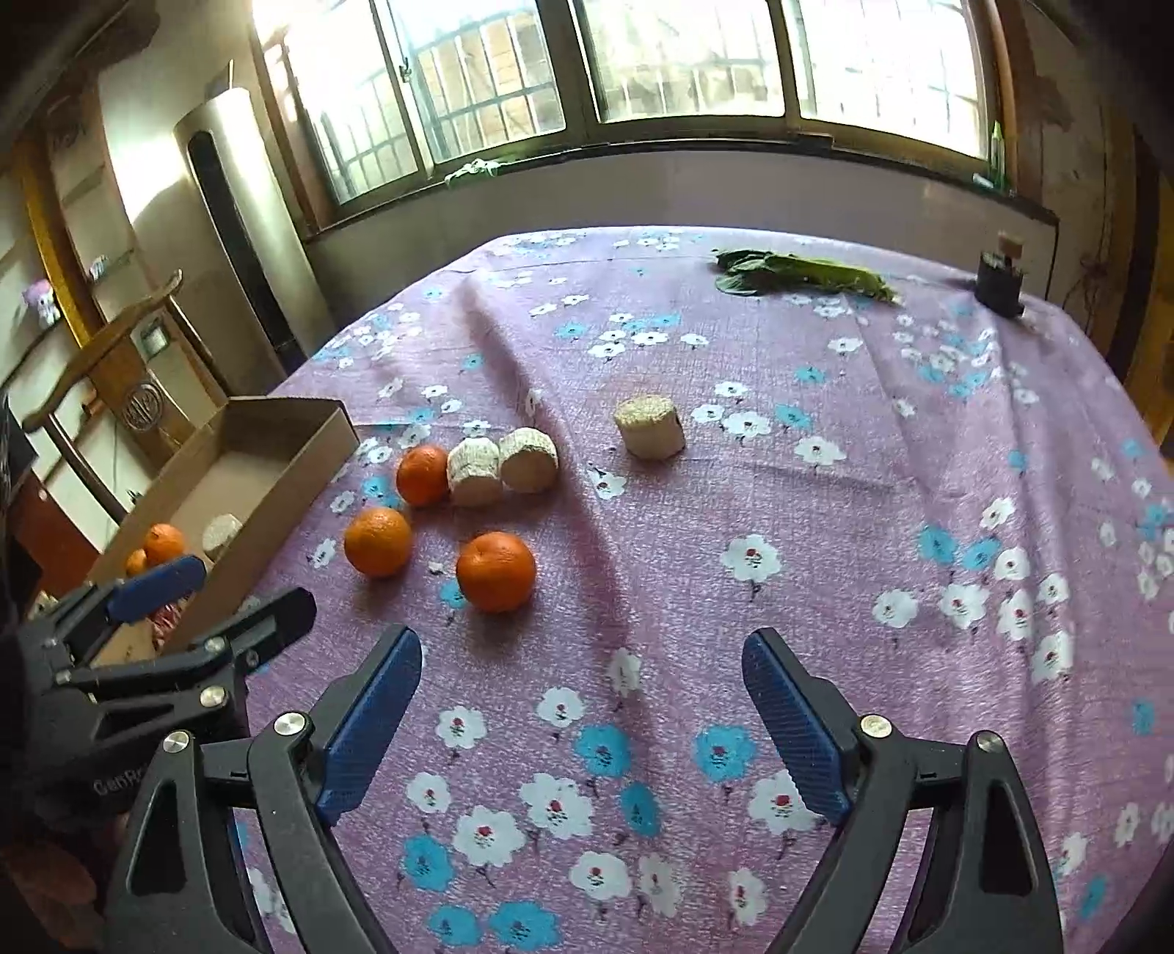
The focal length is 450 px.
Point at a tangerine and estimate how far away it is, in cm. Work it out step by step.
Location: (495, 564)
Edges: (482, 534), (511, 610)
Span in pixels = √((511 − 482)² + (610 − 534)²) = 81 px
Physical span ≈ 3.4 cm
Depth = focal length × physical span ÷ span in pixels = 450 × 3.4 ÷ 81 = 18.9 cm
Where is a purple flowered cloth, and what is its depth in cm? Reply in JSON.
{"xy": [931, 488], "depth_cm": 18.2}
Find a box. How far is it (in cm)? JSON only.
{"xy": [263, 459], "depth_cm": 32.0}
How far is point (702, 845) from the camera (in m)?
0.112
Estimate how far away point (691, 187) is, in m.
0.951
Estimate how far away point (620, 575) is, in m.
0.182
